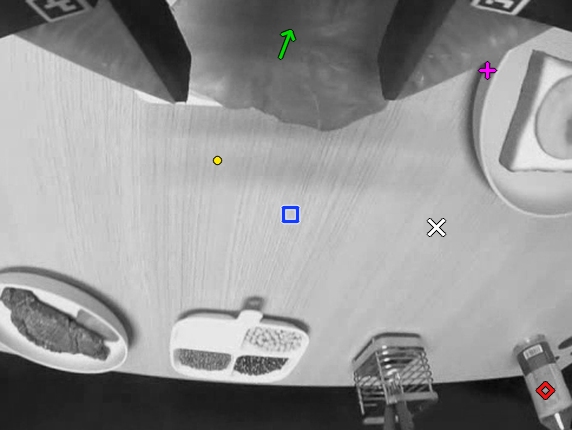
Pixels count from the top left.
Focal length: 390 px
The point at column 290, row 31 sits 16.6 centimetres from the camera.
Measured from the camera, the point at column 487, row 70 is 20.3 centimetres away.
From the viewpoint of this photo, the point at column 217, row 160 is 26.6 centimetres away.
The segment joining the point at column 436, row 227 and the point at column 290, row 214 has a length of 13.3 centimetres.
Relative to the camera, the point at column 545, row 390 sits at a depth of 44.4 centimetres.
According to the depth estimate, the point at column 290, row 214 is 30.6 centimetres from the camera.
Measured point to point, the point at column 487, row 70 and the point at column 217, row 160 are 19.4 centimetres apart.
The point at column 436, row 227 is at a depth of 32.7 centimetres.
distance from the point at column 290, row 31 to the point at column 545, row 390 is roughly 63.8 centimetres
